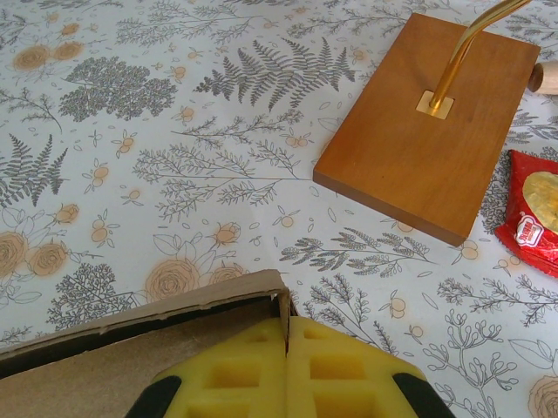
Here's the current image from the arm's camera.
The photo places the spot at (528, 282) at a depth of 23.1cm.
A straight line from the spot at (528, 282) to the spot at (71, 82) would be 45.0cm long.
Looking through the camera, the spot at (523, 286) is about 23.0cm away.
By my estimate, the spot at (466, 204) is 24.1cm from the camera.
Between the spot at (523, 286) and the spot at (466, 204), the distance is 6.7cm.
